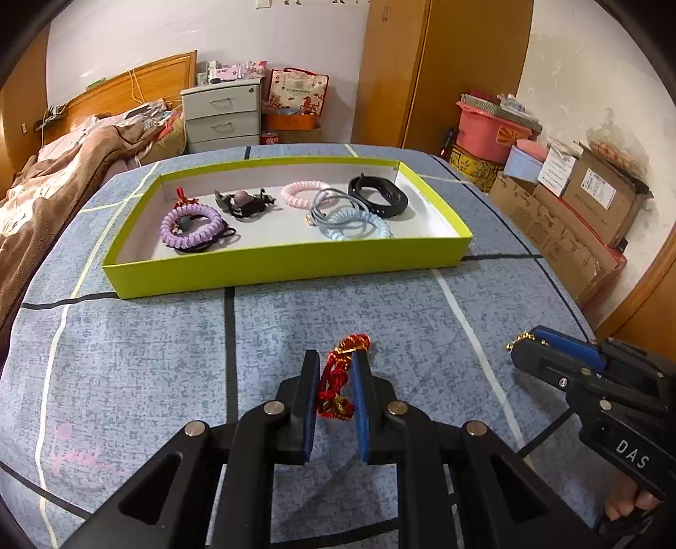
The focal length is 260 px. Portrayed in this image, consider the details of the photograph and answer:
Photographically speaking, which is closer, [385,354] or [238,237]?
[385,354]

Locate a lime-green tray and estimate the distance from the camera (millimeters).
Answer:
(287, 264), 159 millimeters

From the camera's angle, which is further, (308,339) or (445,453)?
(308,339)

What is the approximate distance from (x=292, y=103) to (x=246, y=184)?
1.400 metres

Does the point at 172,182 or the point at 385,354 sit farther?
the point at 172,182

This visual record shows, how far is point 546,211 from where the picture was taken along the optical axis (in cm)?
46.6

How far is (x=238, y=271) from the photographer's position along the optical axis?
0.153 metres

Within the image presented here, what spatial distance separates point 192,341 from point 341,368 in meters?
0.088

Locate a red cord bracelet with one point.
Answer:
(333, 380)

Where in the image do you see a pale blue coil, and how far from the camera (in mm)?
(359, 226), 219 mm

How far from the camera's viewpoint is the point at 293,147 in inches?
13.47

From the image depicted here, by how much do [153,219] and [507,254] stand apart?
358mm

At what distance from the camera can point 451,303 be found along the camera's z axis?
0.177 metres

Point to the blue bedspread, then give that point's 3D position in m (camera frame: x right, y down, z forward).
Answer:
(148, 358), at (-0.110, 0.040, 0.121)

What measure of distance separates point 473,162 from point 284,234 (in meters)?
0.994

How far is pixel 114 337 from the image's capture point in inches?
4.87

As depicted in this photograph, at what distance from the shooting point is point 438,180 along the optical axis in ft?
1.063

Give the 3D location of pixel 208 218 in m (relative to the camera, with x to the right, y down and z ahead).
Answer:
(-0.113, -0.065, 0.209)

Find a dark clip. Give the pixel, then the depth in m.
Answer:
(245, 203), 0.217 m

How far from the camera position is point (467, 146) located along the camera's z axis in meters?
0.840

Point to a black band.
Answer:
[378, 196]

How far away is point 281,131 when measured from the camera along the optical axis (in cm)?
130.2

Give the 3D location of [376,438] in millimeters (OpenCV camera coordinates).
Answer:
(13, 44, 68)
